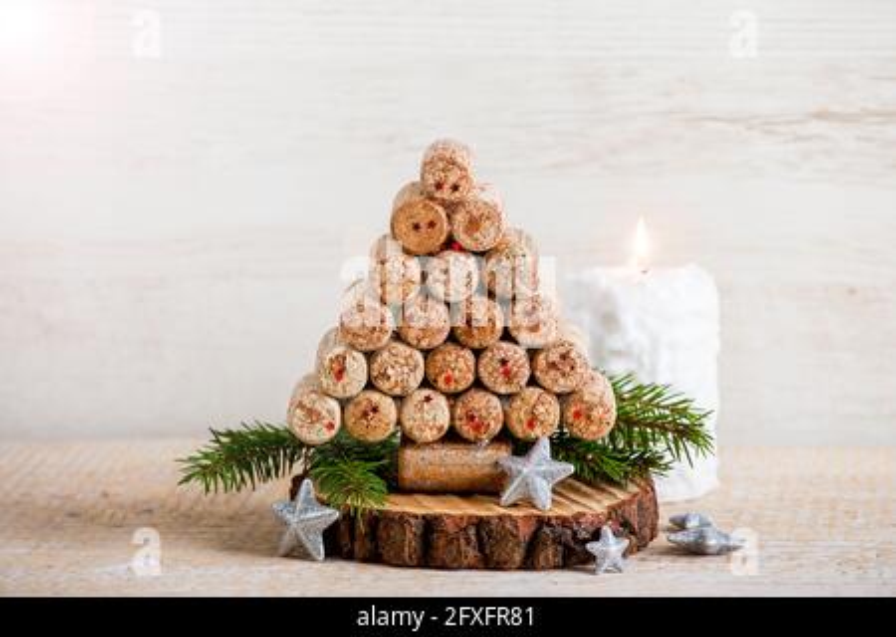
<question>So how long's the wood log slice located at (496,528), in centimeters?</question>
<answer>13.6 cm</answer>
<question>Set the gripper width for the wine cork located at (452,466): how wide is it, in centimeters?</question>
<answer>2.2 cm</answer>
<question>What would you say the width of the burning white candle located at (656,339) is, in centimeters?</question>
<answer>6.3 cm</answer>
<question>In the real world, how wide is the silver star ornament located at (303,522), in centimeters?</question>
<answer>3.2 cm</answer>
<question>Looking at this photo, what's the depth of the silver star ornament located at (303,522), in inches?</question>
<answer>40.4 in</answer>
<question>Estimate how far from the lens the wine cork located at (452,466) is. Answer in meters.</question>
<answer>1.040 m</answer>
